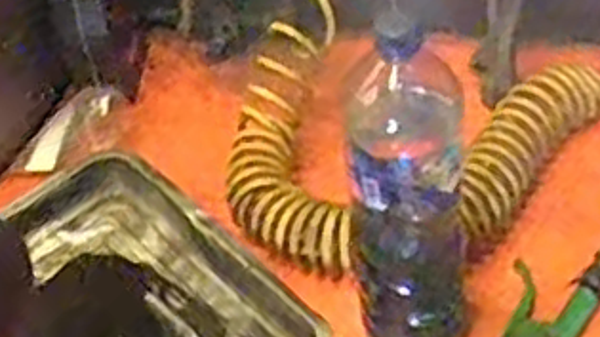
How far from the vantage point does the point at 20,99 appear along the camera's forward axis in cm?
110.0

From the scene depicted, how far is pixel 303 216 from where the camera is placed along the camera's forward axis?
3.174 feet

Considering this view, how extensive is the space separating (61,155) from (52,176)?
0.06 metres

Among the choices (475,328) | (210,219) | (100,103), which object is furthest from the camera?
(100,103)

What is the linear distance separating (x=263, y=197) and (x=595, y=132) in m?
0.32

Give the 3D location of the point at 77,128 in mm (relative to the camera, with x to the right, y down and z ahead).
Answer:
(-227, -41, 1120)

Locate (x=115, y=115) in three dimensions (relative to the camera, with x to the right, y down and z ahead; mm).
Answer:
(-188, -54, 1121)

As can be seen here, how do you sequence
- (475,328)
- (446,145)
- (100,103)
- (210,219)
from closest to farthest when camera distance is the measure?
(446,145) < (475,328) < (210,219) < (100,103)

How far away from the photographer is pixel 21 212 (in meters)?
1.06

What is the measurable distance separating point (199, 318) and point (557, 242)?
0.31 metres

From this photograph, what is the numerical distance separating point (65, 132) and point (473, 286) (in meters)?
0.45

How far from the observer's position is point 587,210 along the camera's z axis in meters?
0.97

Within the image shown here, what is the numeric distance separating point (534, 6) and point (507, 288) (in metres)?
0.30

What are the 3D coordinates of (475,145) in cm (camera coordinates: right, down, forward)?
(15.8, -2.1, 101.4)

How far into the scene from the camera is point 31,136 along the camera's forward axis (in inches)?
43.84

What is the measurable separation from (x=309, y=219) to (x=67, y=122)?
0.993 feet

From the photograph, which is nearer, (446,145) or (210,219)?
(446,145)

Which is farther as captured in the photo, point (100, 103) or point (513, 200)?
point (100, 103)

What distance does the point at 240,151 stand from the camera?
104.3 centimetres

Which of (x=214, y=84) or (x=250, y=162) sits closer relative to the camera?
(x=250, y=162)

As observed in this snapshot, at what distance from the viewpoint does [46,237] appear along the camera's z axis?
1.05 m

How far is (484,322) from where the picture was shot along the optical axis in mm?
898

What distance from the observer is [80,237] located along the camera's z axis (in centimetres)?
103.5
